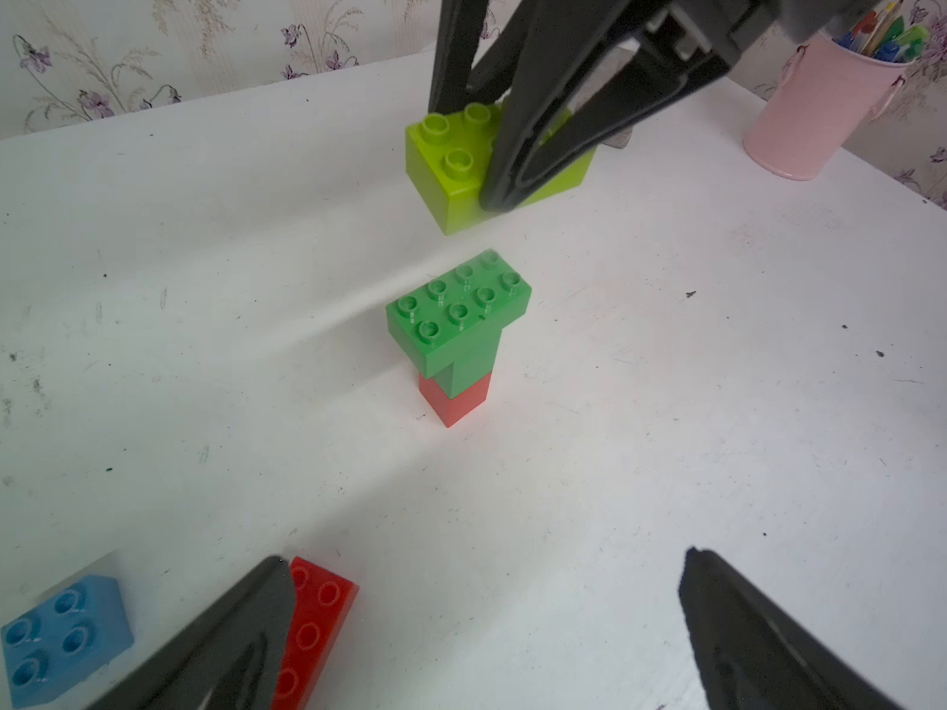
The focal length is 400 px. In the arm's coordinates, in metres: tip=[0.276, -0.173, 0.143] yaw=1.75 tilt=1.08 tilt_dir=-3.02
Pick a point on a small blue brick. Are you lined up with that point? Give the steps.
Small blue brick: pixel (75, 631)
Going straight down, the gripper lands at: (467, 614)
Gap right in the picture ~ -0.164 m
Gap up in the picture ~ -0.008 m
Picture right, in the arm's axes = (cos(yaw), sin(yaw)) = (cos(1.75), sin(1.75)) = (-0.178, 0.984)
Picture up, in the arm's axes = (-sin(yaw), cos(yaw)) = (-0.984, -0.178)
Move = gap right * picture right + gap up * picture up = -0.164 * (-0.178, 0.984) + (-0.008) * (-0.984, -0.178) = (0.037, -0.160) m
New position = tip + move = (0.276, -0.173) + (0.037, -0.160) = (0.313, -0.333) m
Distance to move = sqrt(0.037**2 + (-0.160)**2) = 0.164 m
Lined up (within 0.02 m)? 0.164 >= 0.02, so no
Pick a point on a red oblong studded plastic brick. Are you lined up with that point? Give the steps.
Red oblong studded plastic brick: pixel (326, 594)
Going straight down, the gripper lands at: (467, 614)
Gap right in the picture ~ -0.066 m
Gap up in the picture ~ 0.006 m
Picture right, in the arm's axes = (cos(yaw), sin(yaw)) = (cos(1.75), sin(1.75)) = (-0.178, 0.984)
Picture up, in the arm's axes = (-sin(yaw), cos(yaw)) = (-0.984, -0.178)
Move = gap right * picture right + gap up * picture up = -0.066 * (-0.178, 0.984) + 0.006 * (-0.984, -0.178) = (0.006, -0.066) m
New position = tip + move = (0.276, -0.173) + (0.006, -0.066) = (0.282, -0.239) m
Distance to move = sqrt(0.006**2 + (-0.066)**2) = 0.066 m
Lined up (within 0.02 m)? 0.066 >= 0.02, so no
